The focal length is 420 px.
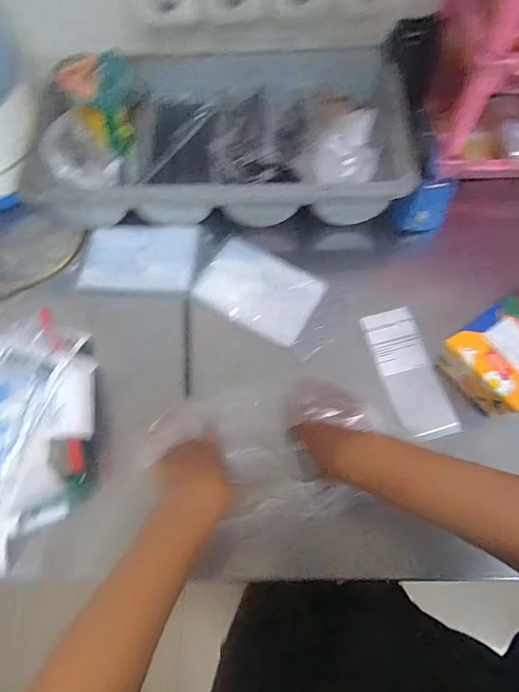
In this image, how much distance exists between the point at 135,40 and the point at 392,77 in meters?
0.350

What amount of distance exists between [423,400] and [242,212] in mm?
335

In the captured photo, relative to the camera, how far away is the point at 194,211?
57.8 centimetres

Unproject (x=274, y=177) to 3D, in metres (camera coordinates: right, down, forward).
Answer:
(0.020, -0.219, 0.546)

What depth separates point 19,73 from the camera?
1.837ft

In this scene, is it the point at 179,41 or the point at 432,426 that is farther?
the point at 179,41

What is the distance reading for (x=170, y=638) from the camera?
0.768 m

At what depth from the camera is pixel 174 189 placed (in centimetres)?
56.9

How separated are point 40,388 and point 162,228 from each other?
272mm

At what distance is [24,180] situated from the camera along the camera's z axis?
52.9cm

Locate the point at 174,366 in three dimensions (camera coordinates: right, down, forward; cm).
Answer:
(-10.6, 2.6, 52.5)

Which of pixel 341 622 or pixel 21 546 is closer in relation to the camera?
pixel 21 546

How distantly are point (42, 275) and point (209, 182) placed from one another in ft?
0.847

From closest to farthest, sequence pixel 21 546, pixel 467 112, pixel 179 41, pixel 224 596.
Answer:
pixel 21 546 < pixel 467 112 < pixel 179 41 < pixel 224 596

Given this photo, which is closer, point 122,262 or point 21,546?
point 21,546

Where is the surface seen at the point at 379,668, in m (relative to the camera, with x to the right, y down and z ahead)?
(0.146, 0.394, 0.515)

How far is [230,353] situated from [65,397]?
7.67 inches

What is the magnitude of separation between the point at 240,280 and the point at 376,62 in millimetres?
353

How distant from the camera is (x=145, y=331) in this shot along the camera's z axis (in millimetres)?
532

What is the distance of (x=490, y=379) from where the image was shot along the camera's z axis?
434 millimetres

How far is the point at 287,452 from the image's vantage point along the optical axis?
50.0 cm

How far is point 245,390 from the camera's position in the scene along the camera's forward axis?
52.2cm

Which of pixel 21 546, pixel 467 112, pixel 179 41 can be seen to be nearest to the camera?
pixel 21 546
